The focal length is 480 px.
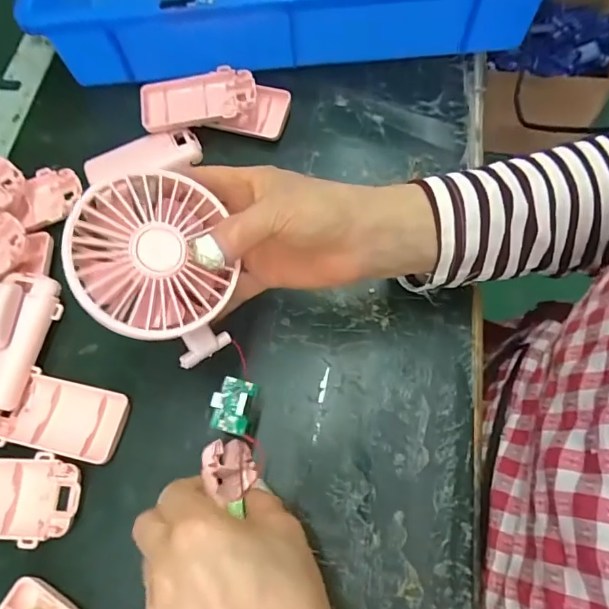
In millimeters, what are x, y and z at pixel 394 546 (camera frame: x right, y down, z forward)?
(54, 144, 290)

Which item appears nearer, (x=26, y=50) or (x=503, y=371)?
(x=503, y=371)

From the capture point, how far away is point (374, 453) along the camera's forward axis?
1.026 ft

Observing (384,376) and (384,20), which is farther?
(384,20)

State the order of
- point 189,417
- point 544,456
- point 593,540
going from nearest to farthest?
1. point 593,540
2. point 544,456
3. point 189,417

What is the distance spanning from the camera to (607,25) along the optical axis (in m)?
1.145

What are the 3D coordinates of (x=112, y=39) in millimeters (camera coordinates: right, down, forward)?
(-158, -218, 396)

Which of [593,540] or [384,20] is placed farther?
[384,20]

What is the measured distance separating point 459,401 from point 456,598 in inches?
4.46

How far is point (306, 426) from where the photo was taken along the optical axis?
1.066 ft

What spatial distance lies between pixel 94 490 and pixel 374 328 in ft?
0.706

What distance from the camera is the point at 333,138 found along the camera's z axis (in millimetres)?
415

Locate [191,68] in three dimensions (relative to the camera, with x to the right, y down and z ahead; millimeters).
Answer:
(-102, -214, 436)

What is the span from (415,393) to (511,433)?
7.1 centimetres

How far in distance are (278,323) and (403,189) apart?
13.0 cm

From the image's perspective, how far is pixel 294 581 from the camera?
209 mm

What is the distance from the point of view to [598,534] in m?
0.174

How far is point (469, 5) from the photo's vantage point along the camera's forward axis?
0.382m

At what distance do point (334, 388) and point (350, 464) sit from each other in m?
0.050

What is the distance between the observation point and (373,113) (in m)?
0.419

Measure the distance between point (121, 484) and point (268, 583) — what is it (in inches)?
5.96

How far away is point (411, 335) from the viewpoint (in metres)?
0.343

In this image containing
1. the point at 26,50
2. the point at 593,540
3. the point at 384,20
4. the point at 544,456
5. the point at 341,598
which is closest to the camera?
the point at 593,540
